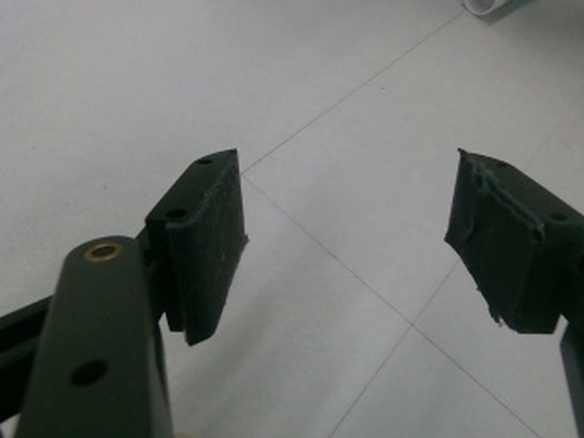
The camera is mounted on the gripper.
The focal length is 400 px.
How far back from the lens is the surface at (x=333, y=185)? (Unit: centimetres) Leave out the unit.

17.4

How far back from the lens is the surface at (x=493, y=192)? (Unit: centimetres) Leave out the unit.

8.7

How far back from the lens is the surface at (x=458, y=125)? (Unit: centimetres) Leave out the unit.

20.3

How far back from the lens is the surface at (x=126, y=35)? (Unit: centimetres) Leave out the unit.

20.4

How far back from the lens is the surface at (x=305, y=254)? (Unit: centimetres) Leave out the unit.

15.6

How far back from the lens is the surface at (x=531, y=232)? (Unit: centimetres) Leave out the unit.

7.4

